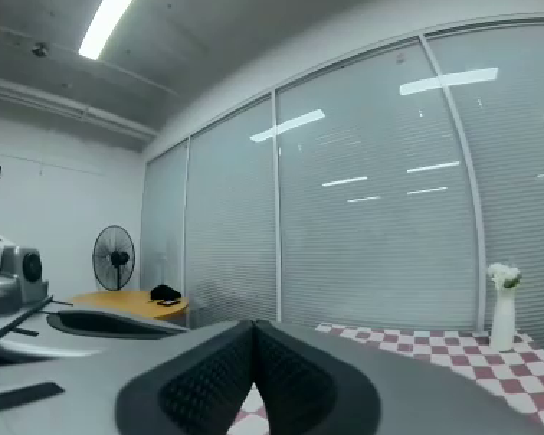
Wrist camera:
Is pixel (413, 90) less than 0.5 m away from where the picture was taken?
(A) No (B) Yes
(A)
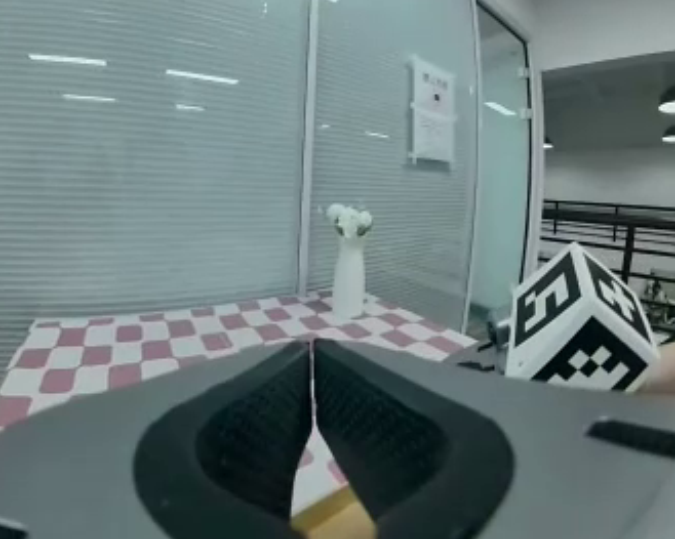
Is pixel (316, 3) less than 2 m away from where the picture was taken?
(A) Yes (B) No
(A)
